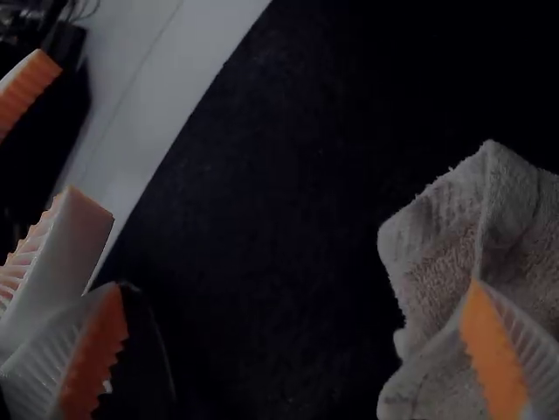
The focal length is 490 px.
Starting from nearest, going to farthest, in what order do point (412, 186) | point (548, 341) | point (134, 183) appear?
point (548, 341) → point (412, 186) → point (134, 183)

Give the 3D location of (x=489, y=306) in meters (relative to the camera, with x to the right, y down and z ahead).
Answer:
(0.051, 0.022, 0.110)

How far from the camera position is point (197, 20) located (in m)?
0.454

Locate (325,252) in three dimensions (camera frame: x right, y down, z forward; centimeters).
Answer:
(2.1, 1.8, 25.7)

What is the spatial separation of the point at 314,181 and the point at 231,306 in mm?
96

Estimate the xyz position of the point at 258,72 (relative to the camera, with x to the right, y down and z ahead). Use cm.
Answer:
(-2.0, -10.5, 33.2)

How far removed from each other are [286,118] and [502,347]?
0.745 feet

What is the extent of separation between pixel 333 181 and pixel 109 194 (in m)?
0.333

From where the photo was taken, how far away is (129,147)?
1.631 feet

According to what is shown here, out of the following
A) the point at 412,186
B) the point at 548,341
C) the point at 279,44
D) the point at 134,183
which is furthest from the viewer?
the point at 134,183

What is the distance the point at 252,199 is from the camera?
0.307 meters

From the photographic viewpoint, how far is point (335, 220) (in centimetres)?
25.7

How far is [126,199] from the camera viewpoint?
1.552 feet

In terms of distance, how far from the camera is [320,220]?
0.868 ft

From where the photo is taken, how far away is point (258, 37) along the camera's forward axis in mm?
343

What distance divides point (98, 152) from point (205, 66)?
236 millimetres

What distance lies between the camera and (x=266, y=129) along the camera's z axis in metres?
0.311

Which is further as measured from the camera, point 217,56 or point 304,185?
point 217,56

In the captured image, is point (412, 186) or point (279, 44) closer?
point (412, 186)

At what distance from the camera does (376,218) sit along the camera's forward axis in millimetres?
238

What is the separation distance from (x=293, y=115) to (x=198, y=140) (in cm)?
10.1

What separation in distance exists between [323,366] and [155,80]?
37.3 cm

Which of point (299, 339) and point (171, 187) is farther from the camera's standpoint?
point (171, 187)
